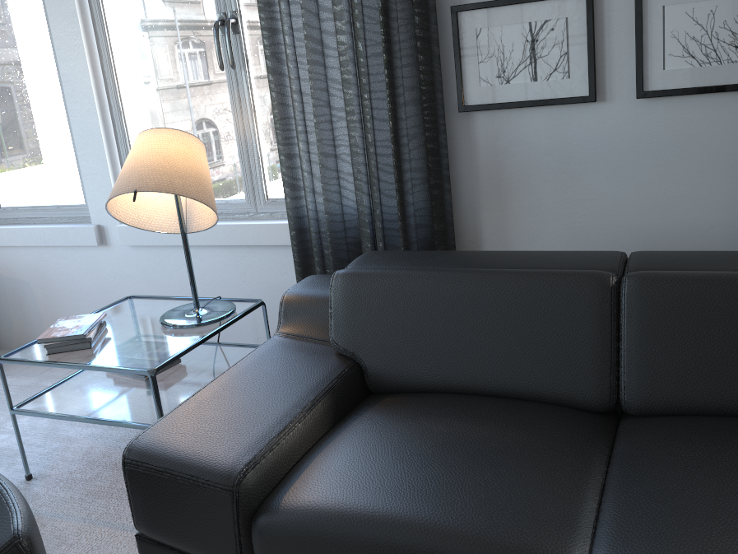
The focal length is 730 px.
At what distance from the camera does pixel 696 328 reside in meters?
1.56

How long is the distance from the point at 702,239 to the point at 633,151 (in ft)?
1.09

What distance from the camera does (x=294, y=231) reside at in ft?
8.47

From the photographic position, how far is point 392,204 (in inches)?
94.4

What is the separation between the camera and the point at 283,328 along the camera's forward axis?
206 cm

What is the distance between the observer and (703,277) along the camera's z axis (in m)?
1.56

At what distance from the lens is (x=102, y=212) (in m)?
3.07

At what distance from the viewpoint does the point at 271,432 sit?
157 cm

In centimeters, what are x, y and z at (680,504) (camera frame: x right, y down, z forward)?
(53, 39, 125)

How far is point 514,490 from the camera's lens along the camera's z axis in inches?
52.9

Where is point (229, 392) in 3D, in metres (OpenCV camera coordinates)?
(-0.33, 0.27, 1.74)

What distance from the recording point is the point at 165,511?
1502 mm

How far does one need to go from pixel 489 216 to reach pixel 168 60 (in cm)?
138

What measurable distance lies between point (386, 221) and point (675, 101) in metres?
0.95

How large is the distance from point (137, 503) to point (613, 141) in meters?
1.63

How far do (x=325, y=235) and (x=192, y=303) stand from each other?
1.67 ft

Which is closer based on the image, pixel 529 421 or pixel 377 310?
pixel 529 421

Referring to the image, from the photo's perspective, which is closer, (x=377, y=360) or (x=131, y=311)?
(x=377, y=360)

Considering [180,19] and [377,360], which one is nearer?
[377,360]

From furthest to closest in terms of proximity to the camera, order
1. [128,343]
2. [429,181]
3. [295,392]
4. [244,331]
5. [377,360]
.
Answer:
[244,331] → [429,181] → [128,343] → [377,360] → [295,392]

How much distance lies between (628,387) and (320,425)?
699mm

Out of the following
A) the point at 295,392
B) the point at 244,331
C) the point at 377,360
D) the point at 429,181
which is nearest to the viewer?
the point at 295,392

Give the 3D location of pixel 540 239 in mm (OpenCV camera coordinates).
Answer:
(557, -123, 2360)
